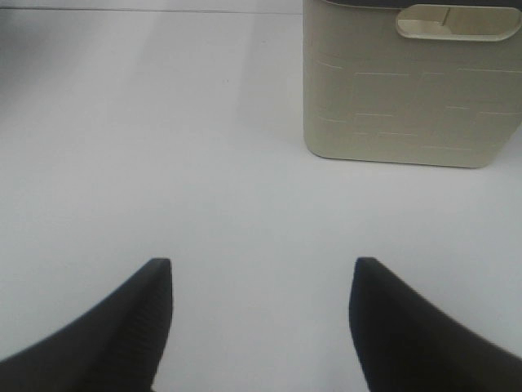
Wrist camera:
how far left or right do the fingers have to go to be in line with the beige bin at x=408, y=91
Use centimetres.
14.2 right
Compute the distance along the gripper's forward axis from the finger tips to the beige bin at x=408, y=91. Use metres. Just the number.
0.280
